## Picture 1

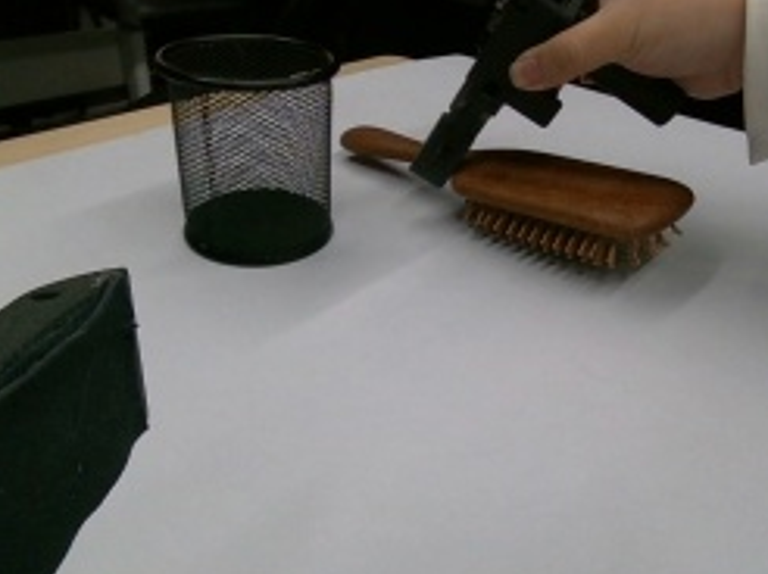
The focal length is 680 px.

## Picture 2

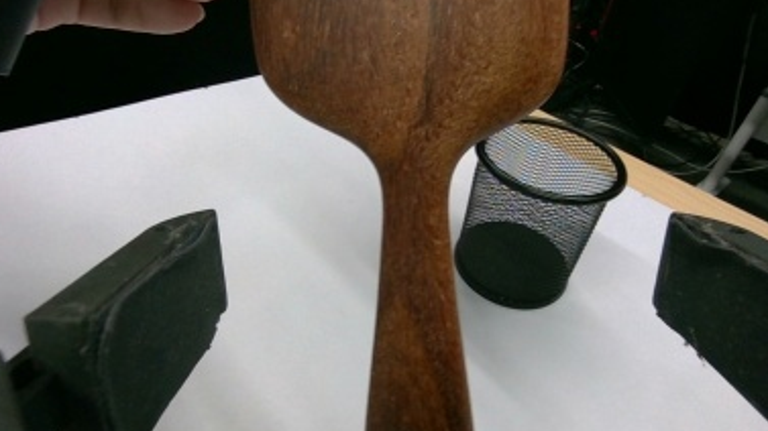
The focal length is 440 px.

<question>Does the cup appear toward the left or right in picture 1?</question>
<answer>left</answer>
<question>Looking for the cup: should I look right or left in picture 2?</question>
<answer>right</answer>
